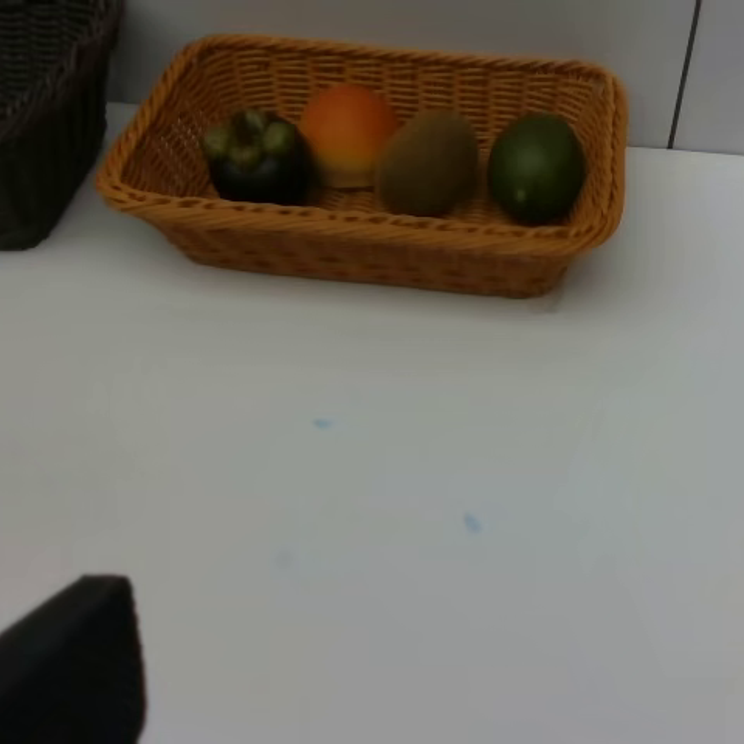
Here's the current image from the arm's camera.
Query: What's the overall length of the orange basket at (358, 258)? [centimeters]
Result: About 29.7 cm.
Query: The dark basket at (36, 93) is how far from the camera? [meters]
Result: Maybe 0.539 m.
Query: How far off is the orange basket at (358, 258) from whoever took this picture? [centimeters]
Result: 55.2 cm or so.
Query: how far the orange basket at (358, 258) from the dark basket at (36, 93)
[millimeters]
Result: Just about 202 mm.
